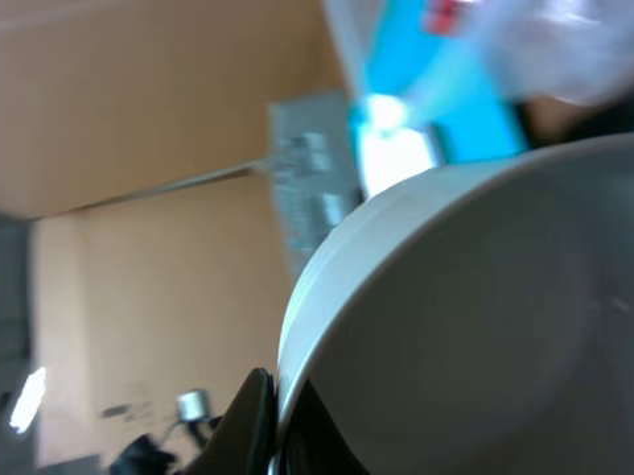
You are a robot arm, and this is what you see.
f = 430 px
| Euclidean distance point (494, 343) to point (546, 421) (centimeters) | 3.3 |
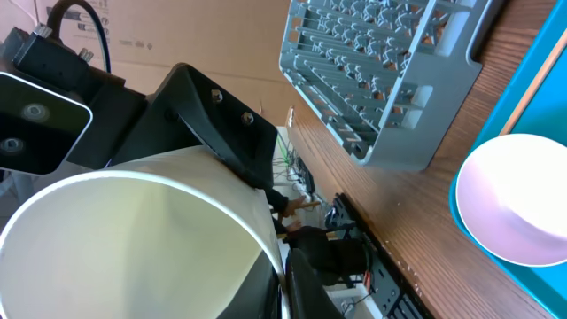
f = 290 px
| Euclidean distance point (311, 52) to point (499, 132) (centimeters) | 47.3 |
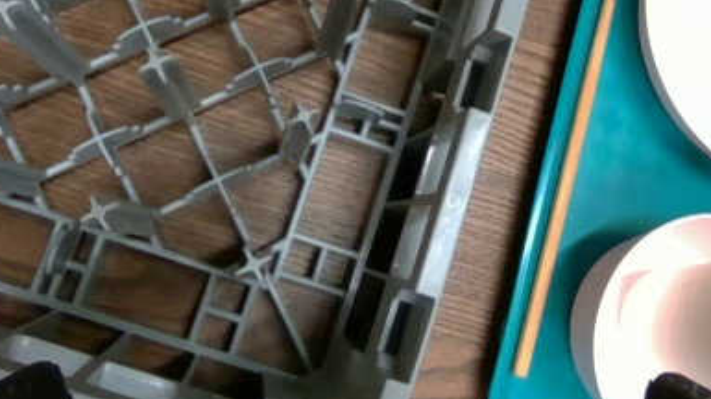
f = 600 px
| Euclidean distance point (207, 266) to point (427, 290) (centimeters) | 11.7 |
